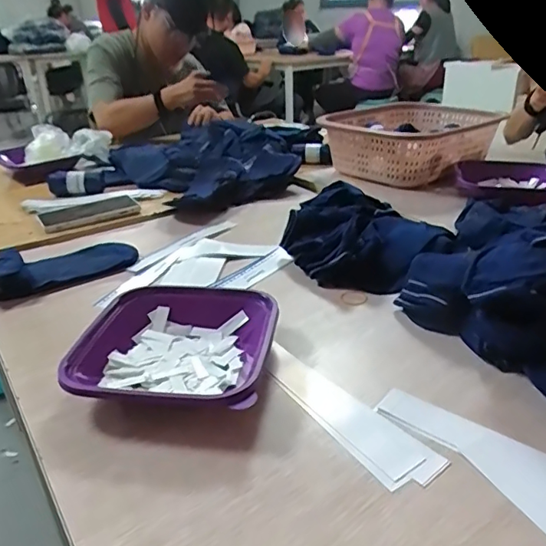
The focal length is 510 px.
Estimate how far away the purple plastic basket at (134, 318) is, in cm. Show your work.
Endpoints: (78, 338), (268, 355)
Physical size ≈ 18.8 cm
Apparent size = √((268 - 78)² + (355 - 338)²) = 191 px
Depth = focal length · physical size / apparent size = 510 · 18.8 / 191 = 50.2 cm
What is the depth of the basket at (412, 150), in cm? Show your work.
Endpoints: (316, 120), (504, 120)
Physical size ≈ 40.4 cm
Apparent size = 504 - 316 = 188 px
Depth = focal length · physical size / apparent size = 510 · 40.4 / 188 = 109.6 cm
